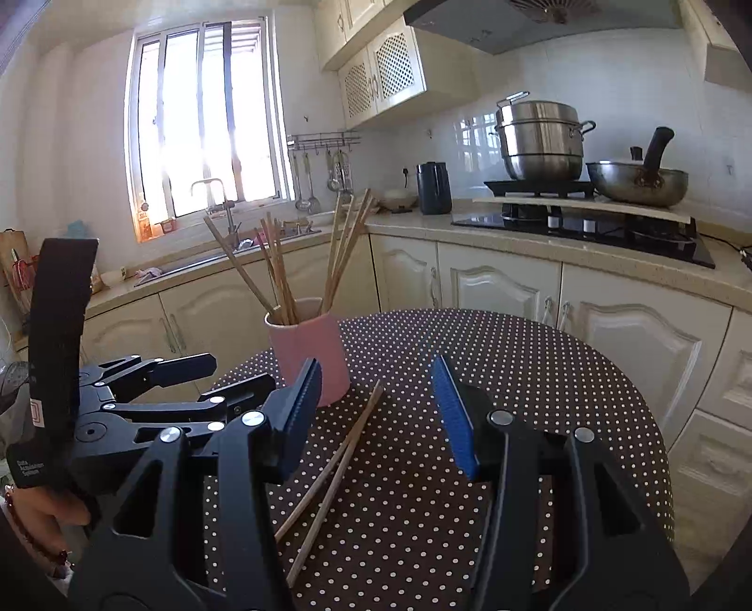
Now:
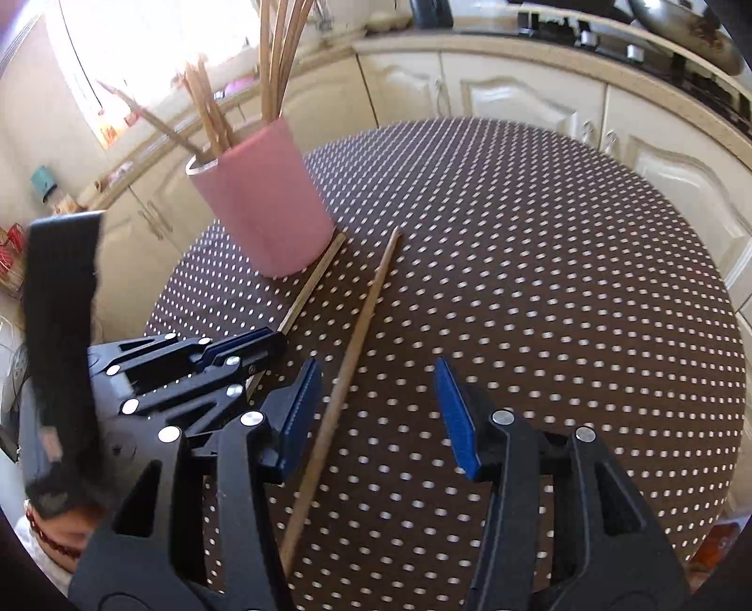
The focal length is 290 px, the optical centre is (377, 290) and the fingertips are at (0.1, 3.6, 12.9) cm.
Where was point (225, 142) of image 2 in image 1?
[290, 310]
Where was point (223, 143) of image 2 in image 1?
[289, 311]
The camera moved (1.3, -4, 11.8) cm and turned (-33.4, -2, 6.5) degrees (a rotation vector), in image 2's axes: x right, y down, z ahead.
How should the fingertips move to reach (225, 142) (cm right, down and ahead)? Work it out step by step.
In image 1: (290, 310)
Lens distortion: too large to triangulate
Estimated depth: about 16.7 cm
Right of the camera: about -10.9 cm
Down from the camera: about -10.6 cm
Offset = (right, down, depth) - fingertips = (-10.9, -10.6, 16.7) - (0.1, 3.6, 12.9) = (-11.0, -14.2, 3.8) cm
Is that point where the fingertips would close? no
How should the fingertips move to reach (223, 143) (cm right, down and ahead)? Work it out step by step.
In image 1: (289, 311)
Lens distortion: too large to triangulate
Estimated depth: about 16.6 cm
Right of the camera: about -11.0 cm
Down from the camera: about -10.5 cm
Offset = (right, down, depth) - fingertips = (-11.0, -10.5, 16.6) - (0.1, 3.6, 12.9) = (-11.1, -14.1, 3.7) cm
Is that point where the fingertips would close? no
